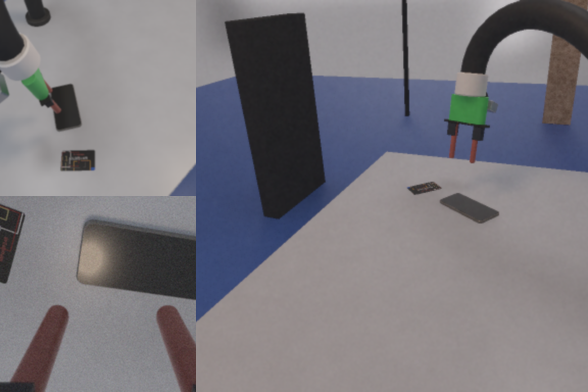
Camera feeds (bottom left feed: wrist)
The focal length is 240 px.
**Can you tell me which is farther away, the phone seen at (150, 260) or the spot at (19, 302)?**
The spot at (19, 302).

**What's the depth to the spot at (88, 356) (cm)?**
33.0 centimetres.

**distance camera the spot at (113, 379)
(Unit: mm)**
356 millimetres.

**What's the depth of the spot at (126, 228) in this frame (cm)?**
21.3 centimetres.

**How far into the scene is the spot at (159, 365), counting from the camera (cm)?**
33.7 centimetres.

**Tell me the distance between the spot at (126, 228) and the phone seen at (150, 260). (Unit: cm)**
4.2 centimetres.

